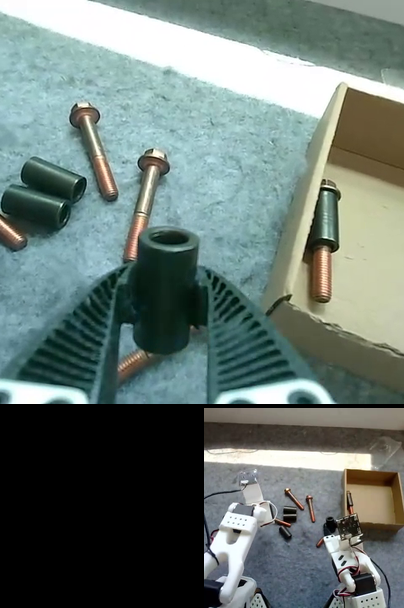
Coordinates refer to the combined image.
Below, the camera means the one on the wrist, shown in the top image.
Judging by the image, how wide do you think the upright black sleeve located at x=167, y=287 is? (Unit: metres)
0.022 m
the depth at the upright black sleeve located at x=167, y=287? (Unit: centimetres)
11.4 cm
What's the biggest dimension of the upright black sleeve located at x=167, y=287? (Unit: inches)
1.6 in
